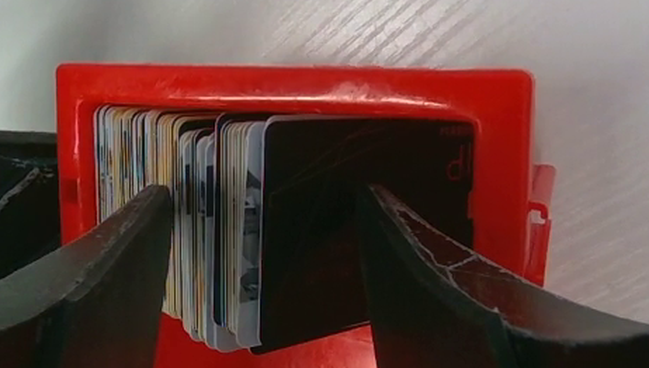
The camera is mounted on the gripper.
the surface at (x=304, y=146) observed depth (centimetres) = 13.7
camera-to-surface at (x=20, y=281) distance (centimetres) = 8.5
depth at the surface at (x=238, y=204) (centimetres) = 13.9
